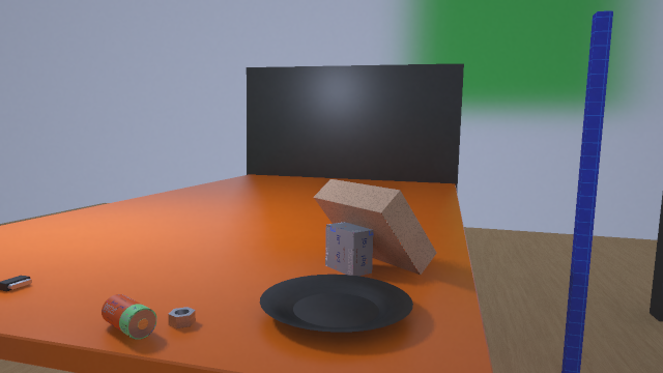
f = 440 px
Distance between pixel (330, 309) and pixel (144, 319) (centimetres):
21.2 centimetres
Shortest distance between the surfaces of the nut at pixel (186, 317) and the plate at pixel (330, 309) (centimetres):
7.4 centimetres
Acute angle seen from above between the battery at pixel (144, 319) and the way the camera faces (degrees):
50 degrees
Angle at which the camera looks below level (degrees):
7 degrees
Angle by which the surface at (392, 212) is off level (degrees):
90 degrees
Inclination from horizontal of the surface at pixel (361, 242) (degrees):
90 degrees
